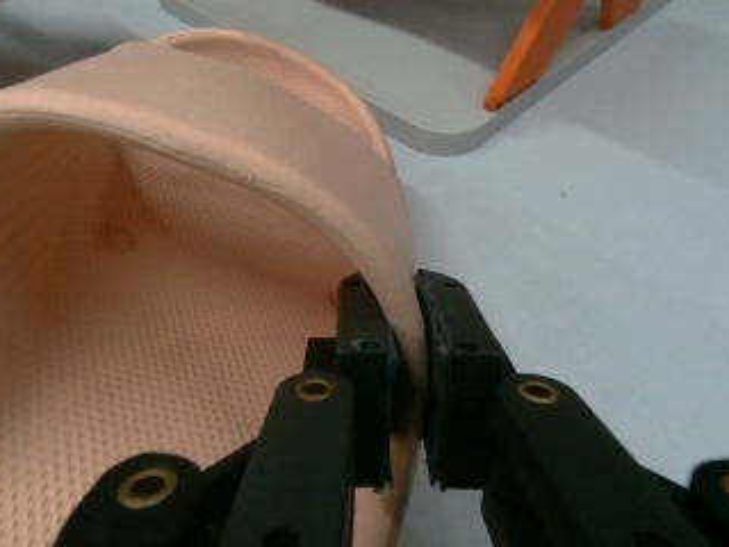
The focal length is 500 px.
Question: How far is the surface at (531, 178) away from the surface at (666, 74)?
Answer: 0.121 metres

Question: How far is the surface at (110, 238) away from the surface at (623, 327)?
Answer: 0.169 metres

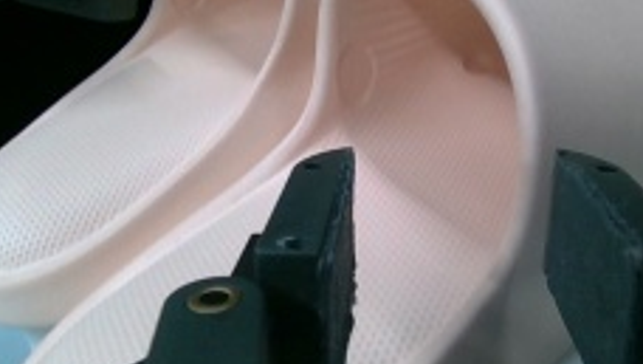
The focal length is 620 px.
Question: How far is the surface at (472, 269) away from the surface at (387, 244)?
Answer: 0.023 metres

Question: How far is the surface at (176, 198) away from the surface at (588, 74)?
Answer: 0.124 metres

